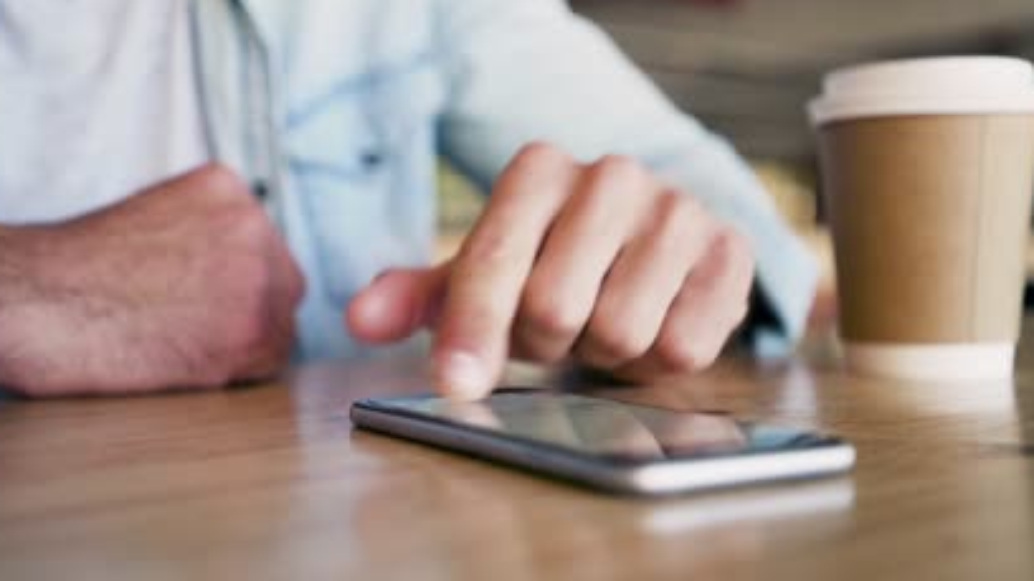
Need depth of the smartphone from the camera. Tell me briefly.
It's 0.505 m away.
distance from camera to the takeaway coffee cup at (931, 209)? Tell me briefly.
Its depth is about 0.695 m.
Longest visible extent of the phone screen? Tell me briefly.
It's 0.124 m long.
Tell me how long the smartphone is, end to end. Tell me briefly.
Roughly 0.134 m.
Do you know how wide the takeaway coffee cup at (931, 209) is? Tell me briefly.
About 0.074 m.
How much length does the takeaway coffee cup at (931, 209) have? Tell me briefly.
Probably 0.116 m.
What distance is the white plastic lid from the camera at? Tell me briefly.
0.685 m.
